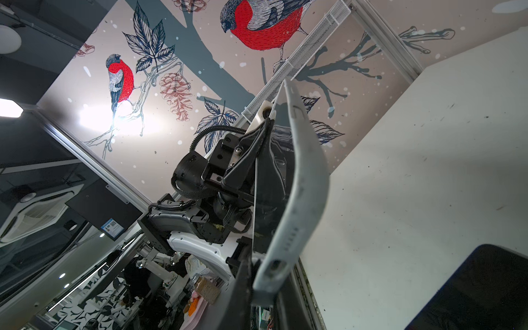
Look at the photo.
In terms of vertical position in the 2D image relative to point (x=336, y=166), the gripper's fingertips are further down.
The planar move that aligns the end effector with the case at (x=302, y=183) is 1.3 cm to the right and 5.5 cm up.
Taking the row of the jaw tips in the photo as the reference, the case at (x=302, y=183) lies above it.
